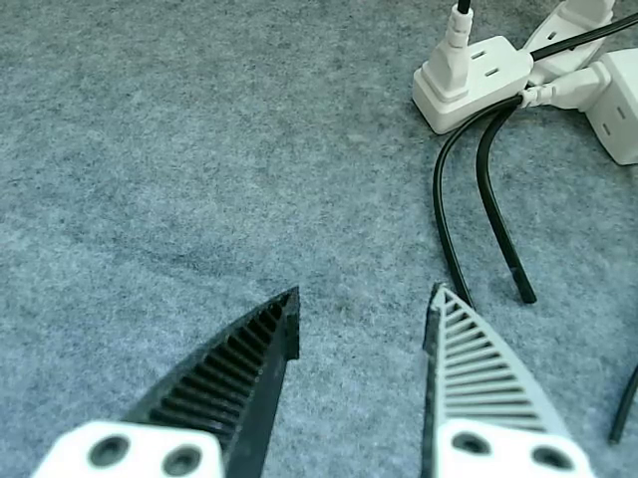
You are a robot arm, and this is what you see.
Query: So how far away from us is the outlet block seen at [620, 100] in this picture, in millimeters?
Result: 202 millimeters
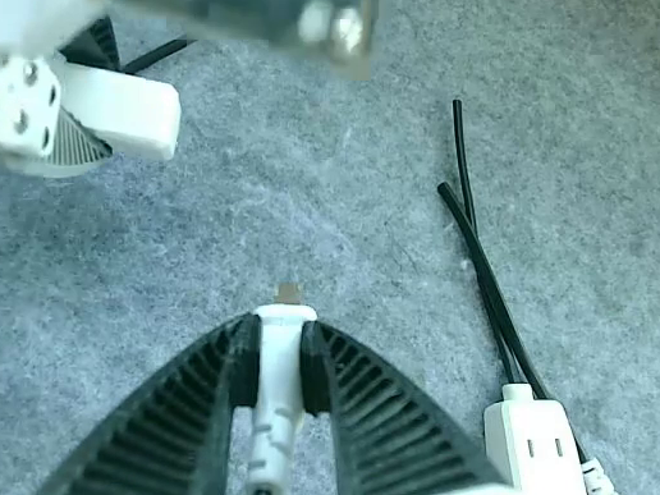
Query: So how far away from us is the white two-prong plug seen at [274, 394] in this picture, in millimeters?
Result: 117 millimeters
